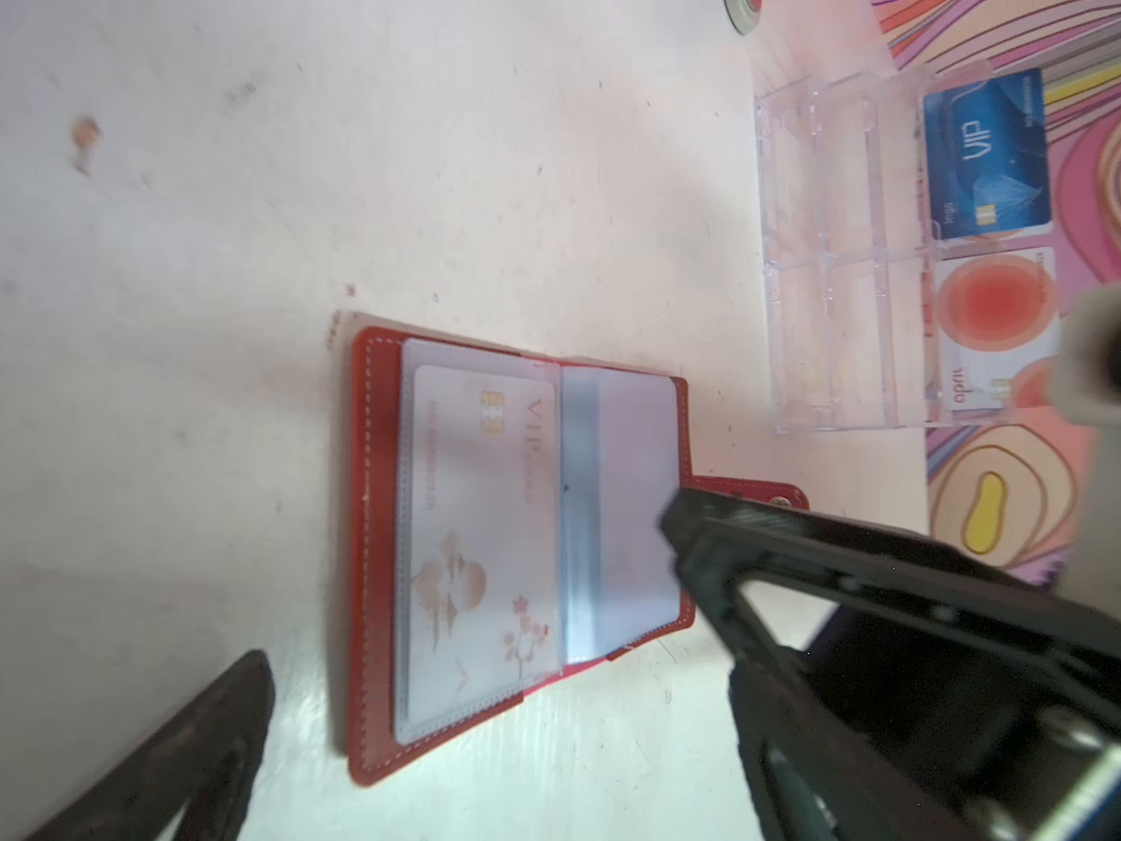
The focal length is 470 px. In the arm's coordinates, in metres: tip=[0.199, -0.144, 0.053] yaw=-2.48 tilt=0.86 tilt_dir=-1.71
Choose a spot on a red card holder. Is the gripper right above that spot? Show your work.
Red card holder: at (373, 554)
Going straight down, the gripper lands at: (410, 636)
Error right in the picture ≈ -0.010 m
Error up in the picture ≈ 0.020 m
Picture right, in the arm's axes = (cos(yaw), sin(yaw)) = (cos(-2.48), sin(-2.48)) = (-0.789, -0.614)
Picture up, in the arm's axes = (-sin(yaw), cos(yaw)) = (0.614, -0.789)
Move = error right × picture right + error up × picture up = -0.010 × (-0.789, -0.614) + 0.020 × (0.614, -0.789) = (0.020, -0.010) m
Target = tip + move = (0.199, -0.144) + (0.020, -0.010) = (0.219, -0.154) m
Length of the move = √(0.020² + (-0.010)²) = 0.022 m
Lined up (within 0.02 m)? 0.022 ≥ 0.02, so no
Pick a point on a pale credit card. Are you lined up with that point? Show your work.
Pale credit card: at (480, 538)
Going straight down, the gripper lands at: (410, 636)
Error right in the picture ≈ 0.022 m
Error up in the picture ≈ 0.021 m
Picture right, in the arm's axes = (cos(yaw), sin(yaw)) = (cos(-2.48), sin(-2.48)) = (-0.789, -0.614)
Picture up, in the arm's axes = (-sin(yaw), cos(yaw)) = (0.614, -0.789)
Move = error right × picture right + error up × picture up = 0.022 × (-0.789, -0.614) + 0.021 × (0.614, -0.789) = (-0.004, -0.030) m
Target = tip + move = (0.199, -0.144) + (-0.004, -0.030) = (0.195, -0.174) m
Length of the move = √((-0.004)² + (-0.030)²) = 0.030 m
Lined up (within 0.02 m)? 0.030 ≥ 0.02, so no
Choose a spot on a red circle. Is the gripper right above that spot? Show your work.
Red circle: at (997, 321)
Going straight down, the gripper lands at: (410, 636)
Error right in the picture ≈ 0.320 m
Error up in the picture ≈ 0.113 m
Picture right, in the arm's axes = (cos(yaw), sin(yaw)) = (cos(-2.48), sin(-2.48)) = (-0.789, -0.614)
Picture up, in the arm's axes = (-sin(yaw), cos(yaw)) = (0.614, -0.789)
Move = error right × picture right + error up × picture up = 0.320 × (-0.789, -0.614) + 0.113 × (0.614, -0.789) = (-0.183, -0.286) m
Target = tip + move = (0.199, -0.144) + (-0.183, -0.286) = (0.016, -0.430) m
Length of the move = √((-0.183)² + (-0.286)²) = 0.340 m
Lined up (within 0.02 m)? 0.340 ≥ 0.02, so no
